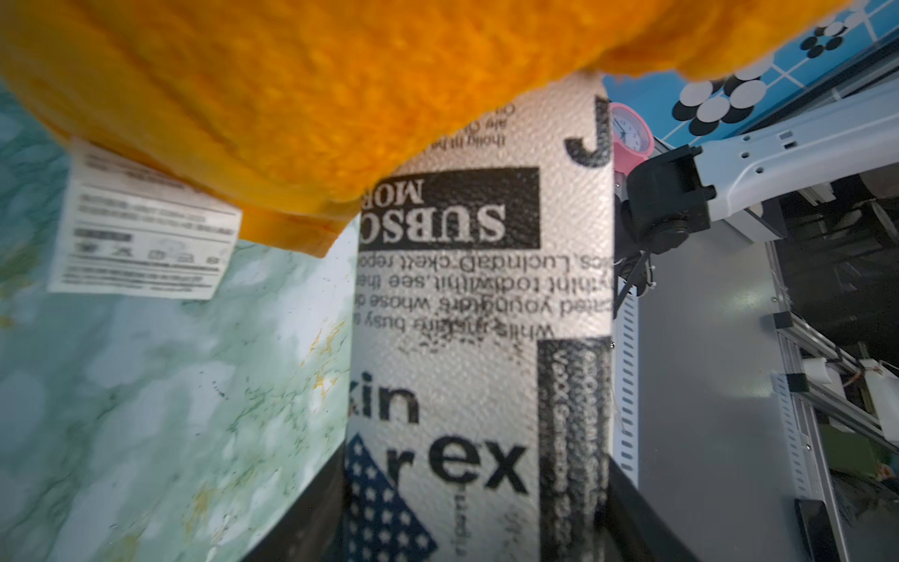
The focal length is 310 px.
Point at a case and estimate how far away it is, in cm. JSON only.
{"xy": [482, 301], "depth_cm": 6.6}
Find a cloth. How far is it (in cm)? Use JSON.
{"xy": [291, 96], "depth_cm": 4.8}
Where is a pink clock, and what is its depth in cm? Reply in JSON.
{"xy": [630, 132], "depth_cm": 54.1}
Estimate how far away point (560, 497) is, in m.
0.06
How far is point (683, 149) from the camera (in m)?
0.30
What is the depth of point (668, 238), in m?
0.32
